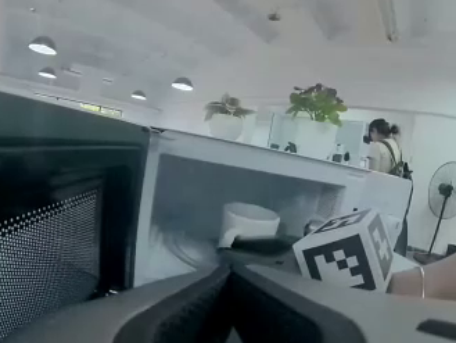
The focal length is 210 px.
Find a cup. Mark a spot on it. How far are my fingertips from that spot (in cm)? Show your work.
Where the fingertips would meet: pixel (241, 253), depth ~ 11.0 cm
Cup: pixel (251, 221), depth ~ 30.9 cm
Ahead = object depth - fingertip depth = 30.9 - 11.0 = 19.9 cm
Right of the fingertips ~ 2.9 cm
Down from the fingertips ~ 4.4 cm
Total distance = sqrt(ahead**2 + right**2 + down**2) = sqrt(19.9**2 + 2.9**2 + 4.4**2) = 20.6 cm
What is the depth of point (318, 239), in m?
0.16
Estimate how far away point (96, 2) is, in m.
3.00
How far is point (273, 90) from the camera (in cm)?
431.0
